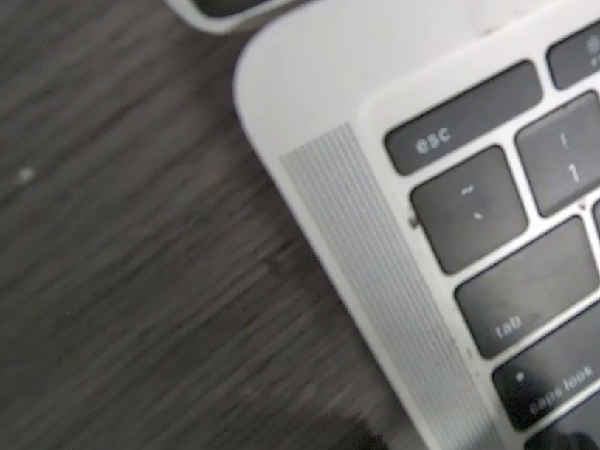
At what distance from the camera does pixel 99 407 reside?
86 millimetres

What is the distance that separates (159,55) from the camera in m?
0.071

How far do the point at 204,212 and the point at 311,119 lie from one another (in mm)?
20

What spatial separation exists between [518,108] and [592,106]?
0.045 feet

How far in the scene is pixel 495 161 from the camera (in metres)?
0.073

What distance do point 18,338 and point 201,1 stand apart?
49mm

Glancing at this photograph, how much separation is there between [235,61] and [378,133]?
0.021 meters

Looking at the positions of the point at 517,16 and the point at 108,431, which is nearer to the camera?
the point at 517,16

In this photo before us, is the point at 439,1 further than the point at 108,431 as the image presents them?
No

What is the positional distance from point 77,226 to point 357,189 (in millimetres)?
36

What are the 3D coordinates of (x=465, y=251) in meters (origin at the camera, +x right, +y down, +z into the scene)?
(0.026, 0.004, 0.077)

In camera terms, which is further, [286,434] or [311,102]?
[286,434]

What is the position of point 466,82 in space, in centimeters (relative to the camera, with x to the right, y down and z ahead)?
(2.4, -2.0, 6.9)

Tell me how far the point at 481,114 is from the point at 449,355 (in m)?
0.039

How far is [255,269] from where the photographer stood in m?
0.080

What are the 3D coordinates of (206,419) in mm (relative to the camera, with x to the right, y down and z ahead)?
(-13, 28, 88)

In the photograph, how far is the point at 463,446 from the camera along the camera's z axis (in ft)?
0.292

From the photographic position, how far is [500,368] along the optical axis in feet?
0.277

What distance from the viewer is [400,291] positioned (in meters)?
0.078

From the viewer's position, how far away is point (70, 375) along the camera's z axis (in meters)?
0.084

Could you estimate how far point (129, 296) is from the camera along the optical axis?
0.081 metres
